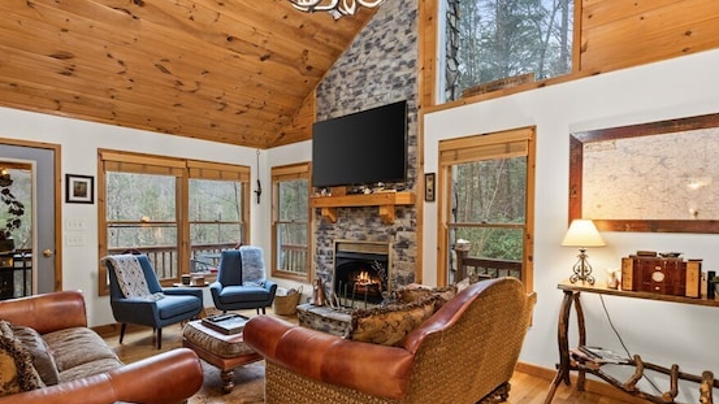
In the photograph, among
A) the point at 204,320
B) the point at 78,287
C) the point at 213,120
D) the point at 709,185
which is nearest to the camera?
the point at 709,185

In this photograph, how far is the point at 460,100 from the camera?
13.6ft

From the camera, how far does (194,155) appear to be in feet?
18.1

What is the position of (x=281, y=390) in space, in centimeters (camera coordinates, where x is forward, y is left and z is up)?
(226, 47, -114)

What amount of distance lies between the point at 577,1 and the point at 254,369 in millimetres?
4324

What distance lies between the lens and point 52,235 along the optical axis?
13.6 feet

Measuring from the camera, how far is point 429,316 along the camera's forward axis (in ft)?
7.00

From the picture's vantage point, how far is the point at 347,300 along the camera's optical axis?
5.13 meters

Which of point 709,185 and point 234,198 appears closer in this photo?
point 709,185

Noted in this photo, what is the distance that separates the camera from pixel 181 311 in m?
4.06

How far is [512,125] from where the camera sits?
12.4 feet

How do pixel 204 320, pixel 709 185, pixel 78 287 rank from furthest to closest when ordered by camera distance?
pixel 78 287, pixel 204 320, pixel 709 185

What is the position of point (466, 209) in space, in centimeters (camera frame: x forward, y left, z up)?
(425, -115, -9)

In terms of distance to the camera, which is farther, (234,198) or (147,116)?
(234,198)

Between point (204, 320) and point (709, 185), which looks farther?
point (204, 320)

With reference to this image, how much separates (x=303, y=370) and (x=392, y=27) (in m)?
4.26

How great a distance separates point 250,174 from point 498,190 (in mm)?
3901

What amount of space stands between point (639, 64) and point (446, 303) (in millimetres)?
2519

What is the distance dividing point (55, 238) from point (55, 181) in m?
0.65

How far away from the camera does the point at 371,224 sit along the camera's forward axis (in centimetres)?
497

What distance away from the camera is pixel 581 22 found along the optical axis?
3482 millimetres

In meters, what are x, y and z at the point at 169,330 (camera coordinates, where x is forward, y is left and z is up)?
(4.54, 2.33, -1.58)

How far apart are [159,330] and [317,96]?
12.3ft
